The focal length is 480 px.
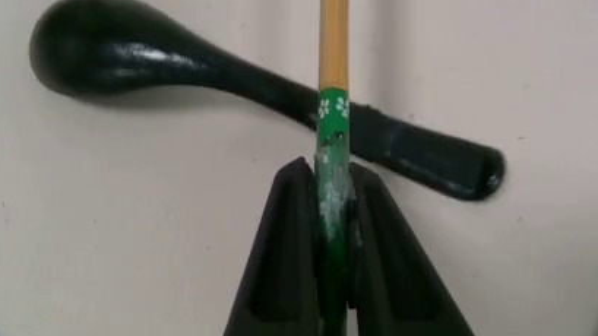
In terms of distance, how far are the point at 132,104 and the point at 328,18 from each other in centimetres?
7.8

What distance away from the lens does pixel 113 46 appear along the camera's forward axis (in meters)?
0.143

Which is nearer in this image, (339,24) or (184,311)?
(339,24)

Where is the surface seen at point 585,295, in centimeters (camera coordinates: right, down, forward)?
(8.5, 3.8, 13.9)

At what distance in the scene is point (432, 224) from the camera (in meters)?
0.147

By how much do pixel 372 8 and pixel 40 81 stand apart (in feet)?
0.382

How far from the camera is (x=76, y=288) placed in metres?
0.148

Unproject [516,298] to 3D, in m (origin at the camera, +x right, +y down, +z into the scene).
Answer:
(0.065, 0.039, 0.140)

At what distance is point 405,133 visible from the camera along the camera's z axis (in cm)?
14.8

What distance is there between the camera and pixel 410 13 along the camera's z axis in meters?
0.167

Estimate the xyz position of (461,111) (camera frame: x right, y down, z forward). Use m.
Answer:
(0.053, -0.018, 0.156)

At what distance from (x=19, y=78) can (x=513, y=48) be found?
0.172 m

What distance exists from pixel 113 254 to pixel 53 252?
2.0cm

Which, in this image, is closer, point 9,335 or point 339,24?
point 339,24

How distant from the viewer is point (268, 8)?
16.9 centimetres

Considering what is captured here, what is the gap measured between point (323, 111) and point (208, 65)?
0.155 ft

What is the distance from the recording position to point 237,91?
145 millimetres

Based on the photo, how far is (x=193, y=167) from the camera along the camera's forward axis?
15.6cm

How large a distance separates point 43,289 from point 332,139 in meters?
0.108

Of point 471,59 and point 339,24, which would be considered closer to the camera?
point 339,24

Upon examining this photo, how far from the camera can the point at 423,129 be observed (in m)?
0.151
